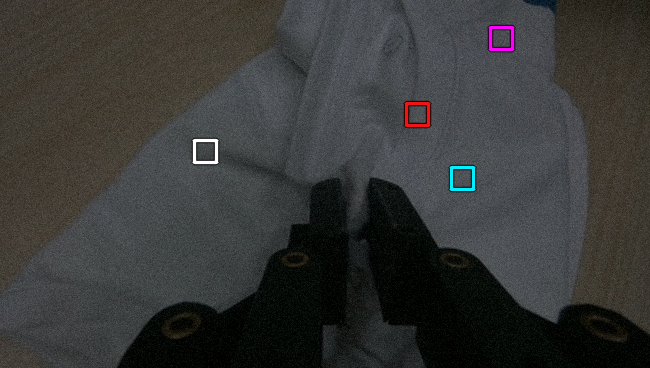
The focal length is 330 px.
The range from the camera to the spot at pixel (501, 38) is 123 millimetres.
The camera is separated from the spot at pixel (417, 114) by 112 millimetres.
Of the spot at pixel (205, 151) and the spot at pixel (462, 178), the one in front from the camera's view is the spot at pixel (462, 178).
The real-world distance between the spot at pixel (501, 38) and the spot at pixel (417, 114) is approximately 48 millimetres.
